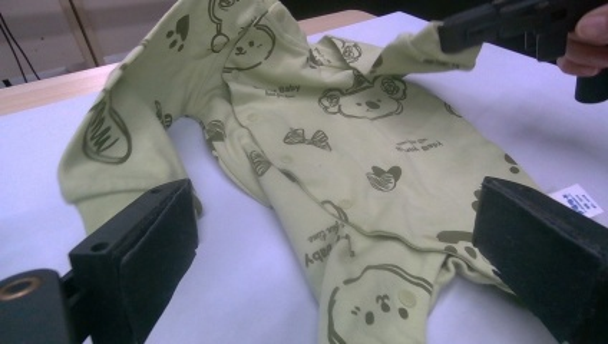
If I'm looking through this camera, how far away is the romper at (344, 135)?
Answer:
0.273 metres
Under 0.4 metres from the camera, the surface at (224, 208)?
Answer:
Yes
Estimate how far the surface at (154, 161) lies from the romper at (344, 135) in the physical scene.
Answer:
0.153 metres
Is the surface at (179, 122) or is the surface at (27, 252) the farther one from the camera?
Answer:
The surface at (179, 122)
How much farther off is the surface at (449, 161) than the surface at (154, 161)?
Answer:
0.062 metres
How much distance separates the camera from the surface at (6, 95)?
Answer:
0.320 metres
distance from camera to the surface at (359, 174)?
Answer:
0.233 metres
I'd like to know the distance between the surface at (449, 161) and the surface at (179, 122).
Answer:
0.232 metres
